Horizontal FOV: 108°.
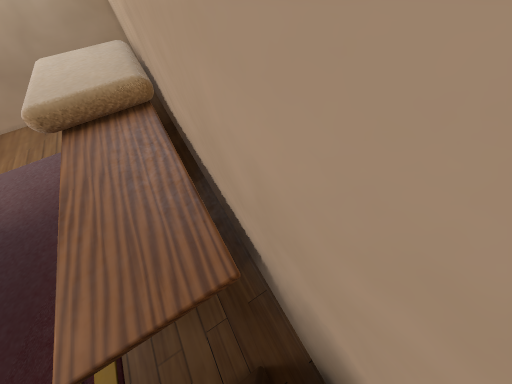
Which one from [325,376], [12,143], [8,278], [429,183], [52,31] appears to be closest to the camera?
[429,183]

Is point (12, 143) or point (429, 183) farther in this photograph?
point (12, 143)

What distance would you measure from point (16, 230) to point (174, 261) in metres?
1.68

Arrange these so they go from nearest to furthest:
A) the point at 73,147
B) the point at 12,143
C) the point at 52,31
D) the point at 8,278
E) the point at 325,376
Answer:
the point at 325,376 → the point at 73,147 → the point at 8,278 → the point at 52,31 → the point at 12,143

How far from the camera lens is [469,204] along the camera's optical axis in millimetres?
69

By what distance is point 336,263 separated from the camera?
18.8 cm

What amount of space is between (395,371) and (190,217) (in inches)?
29.47

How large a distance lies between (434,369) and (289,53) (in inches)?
9.27

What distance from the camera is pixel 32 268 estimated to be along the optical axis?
1240 millimetres

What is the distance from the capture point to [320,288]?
271 mm

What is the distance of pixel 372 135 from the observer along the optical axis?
0.295 feet

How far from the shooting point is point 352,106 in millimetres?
92

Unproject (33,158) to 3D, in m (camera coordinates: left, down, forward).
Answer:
(2.283, -0.344, 1.909)

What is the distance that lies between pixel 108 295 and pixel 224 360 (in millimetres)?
655

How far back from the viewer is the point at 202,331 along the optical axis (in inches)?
39.16

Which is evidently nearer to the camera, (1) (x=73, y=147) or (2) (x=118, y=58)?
(1) (x=73, y=147)

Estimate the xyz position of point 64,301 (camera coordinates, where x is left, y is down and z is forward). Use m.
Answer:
(0.664, 0.380, 0.645)

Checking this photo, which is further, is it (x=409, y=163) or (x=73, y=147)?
(x=73, y=147)

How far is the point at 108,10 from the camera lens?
6.503 feet

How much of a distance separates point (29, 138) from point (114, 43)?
1.57 meters

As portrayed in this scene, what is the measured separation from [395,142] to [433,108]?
0.060 ft

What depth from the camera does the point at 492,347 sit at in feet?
0.29

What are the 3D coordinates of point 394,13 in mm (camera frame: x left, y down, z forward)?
(-47, -60, 63)
